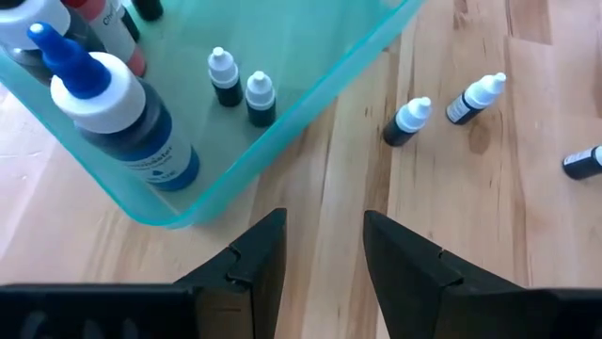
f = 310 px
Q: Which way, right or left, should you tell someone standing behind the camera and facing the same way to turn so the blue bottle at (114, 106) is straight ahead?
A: left
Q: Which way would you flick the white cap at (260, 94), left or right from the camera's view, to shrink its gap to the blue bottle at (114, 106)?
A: left
